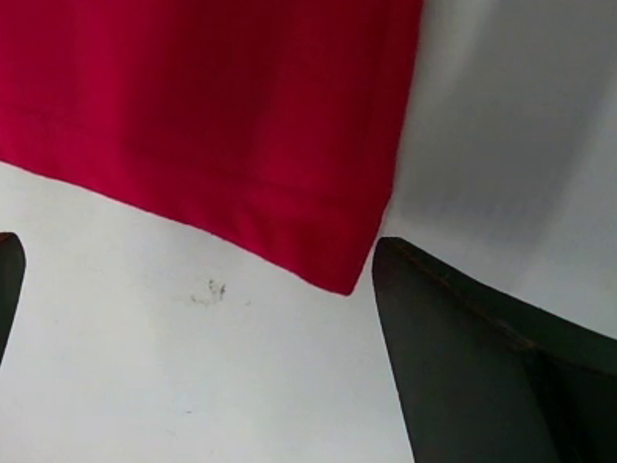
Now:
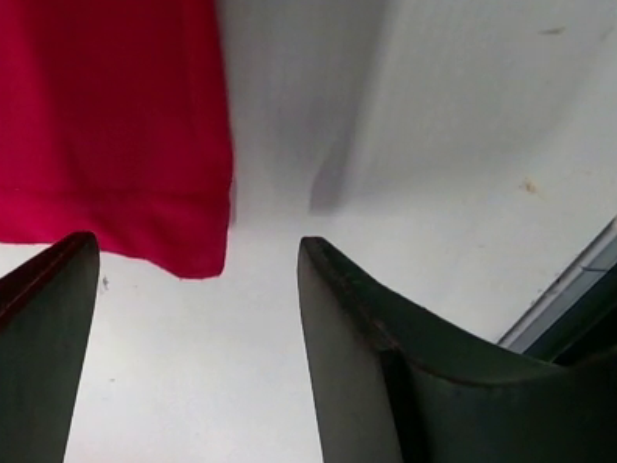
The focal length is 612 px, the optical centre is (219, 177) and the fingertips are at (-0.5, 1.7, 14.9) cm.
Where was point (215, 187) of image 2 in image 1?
[371, 200]
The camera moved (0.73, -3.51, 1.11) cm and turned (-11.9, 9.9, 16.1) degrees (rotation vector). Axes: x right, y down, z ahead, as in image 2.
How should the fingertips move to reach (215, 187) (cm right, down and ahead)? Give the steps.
Match in image 1: (371, 200)
Lens distortion: small
Corrected for the turn = (371, 200) rotated by (11.9, -9.9, -16.1) degrees = (248, 46)
Shift in y = 46 - 187 = -141 px
Pixels from centre = 46 - 177 = -131 px
Depth = (focal length * move down - pixels from centre * move ahead) / shift = (612 * (-3.51) - (-131) * 1.11) / (-141) = (-2148.12 - (-145.41)) / (-141) = -2002.71 / (-141) = 14.2 cm
Right of the camera = (x - centre x) * depth / focal length = (215 - 219) * 14.2 / 612 = -0.1 cm
Down from the camera = (y - centre y) * depth / focal length = (187 - 177) * 14.2 / 612 = 0.2 cm
From the fingertips = (right, down, depth) - fingertips = (-0.1, 0.2, 14.2) - (-0.5, 1.7, 14.9) = (0.4, -1.5, -0.7) cm
Would the fingertips close on that exact spot? maybe
